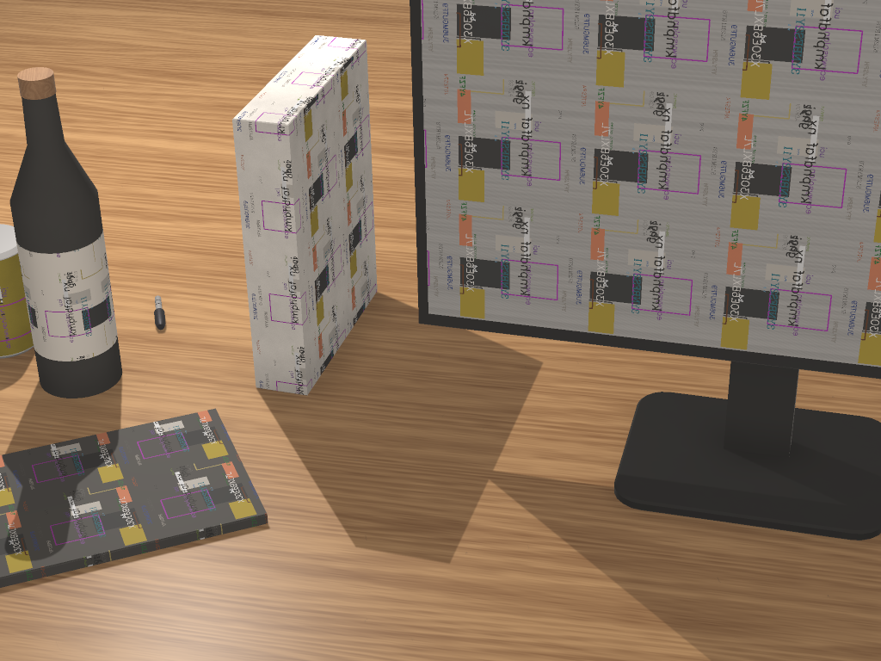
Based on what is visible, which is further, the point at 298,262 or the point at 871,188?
the point at 298,262

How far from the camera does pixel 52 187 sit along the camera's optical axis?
4.706 ft

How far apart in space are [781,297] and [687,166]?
13.3cm

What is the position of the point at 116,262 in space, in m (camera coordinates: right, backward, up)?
(-0.339, -1.756, 0.072)

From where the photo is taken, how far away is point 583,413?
1497 millimetres

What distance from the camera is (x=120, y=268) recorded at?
1.743m

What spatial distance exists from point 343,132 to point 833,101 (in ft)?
1.562

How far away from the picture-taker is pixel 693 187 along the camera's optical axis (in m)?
1.302

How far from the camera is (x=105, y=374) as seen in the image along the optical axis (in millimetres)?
1535

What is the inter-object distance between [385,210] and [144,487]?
0.553 metres

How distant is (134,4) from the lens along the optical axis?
242.5 centimetres

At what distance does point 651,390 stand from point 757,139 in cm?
32.9

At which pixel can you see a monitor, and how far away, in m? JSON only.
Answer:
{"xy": [671, 224], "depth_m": 1.323}

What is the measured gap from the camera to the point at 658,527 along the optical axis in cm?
135.4

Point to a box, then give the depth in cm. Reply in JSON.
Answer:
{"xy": [307, 211], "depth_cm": 146.3}

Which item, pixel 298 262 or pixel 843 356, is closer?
pixel 843 356

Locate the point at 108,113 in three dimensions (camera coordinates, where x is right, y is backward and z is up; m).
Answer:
(-0.413, -2.090, 0.271)

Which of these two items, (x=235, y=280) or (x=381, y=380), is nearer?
(x=381, y=380)

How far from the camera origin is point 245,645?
1242 mm
